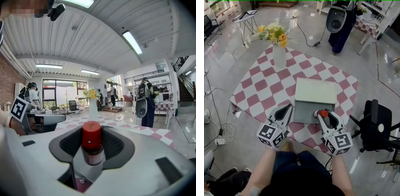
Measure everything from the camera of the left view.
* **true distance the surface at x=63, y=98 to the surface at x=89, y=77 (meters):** 2.75
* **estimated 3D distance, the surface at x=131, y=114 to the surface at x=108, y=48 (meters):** 3.44
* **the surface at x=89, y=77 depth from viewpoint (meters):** 4.79
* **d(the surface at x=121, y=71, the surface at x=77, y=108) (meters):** 3.94
